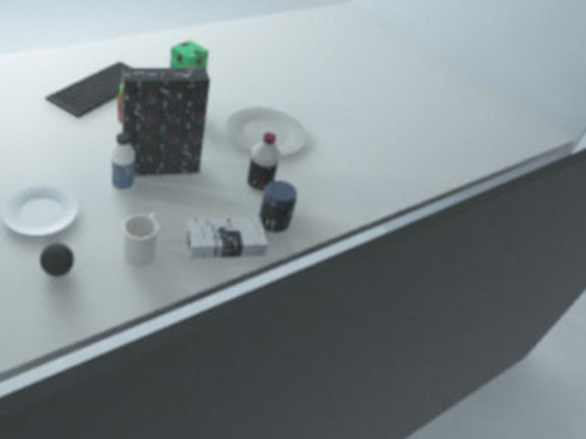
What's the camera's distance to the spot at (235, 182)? Its depth is about 4.6 feet.
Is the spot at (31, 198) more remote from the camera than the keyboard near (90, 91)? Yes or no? No
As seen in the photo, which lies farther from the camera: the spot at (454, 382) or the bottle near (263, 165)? I think the spot at (454, 382).
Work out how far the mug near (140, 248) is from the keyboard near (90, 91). Somewhere around 2.2 feet.
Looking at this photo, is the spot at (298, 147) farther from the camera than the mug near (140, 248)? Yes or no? Yes
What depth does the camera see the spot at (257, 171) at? Roughly 4.4 feet.
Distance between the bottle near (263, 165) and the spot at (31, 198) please Somewhere around 1.8 feet.
